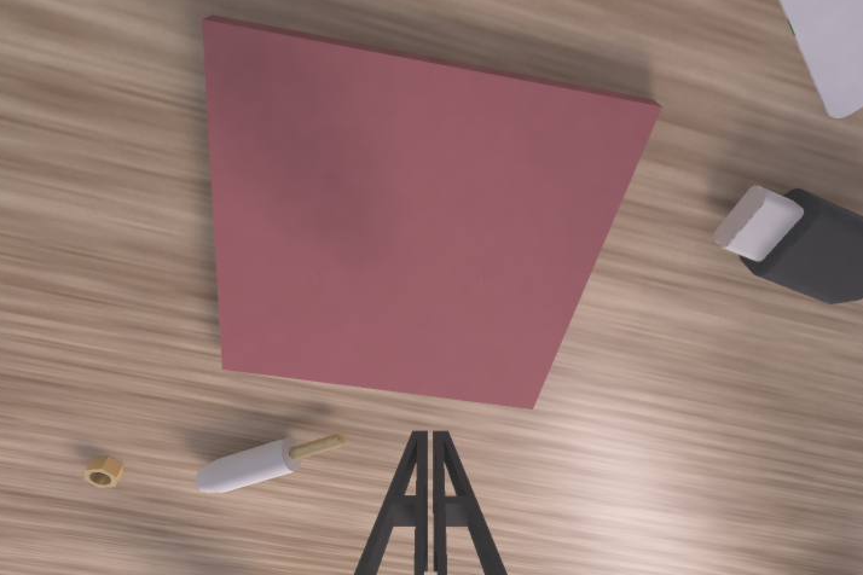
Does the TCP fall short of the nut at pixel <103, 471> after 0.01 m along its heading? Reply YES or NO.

YES.

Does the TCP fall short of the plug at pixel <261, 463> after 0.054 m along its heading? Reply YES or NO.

NO.

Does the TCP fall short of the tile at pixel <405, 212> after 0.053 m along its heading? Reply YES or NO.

NO.

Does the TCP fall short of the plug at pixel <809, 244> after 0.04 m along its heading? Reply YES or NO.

NO.

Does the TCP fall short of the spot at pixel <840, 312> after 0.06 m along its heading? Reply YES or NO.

NO.

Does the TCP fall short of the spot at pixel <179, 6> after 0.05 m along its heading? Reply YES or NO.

NO.

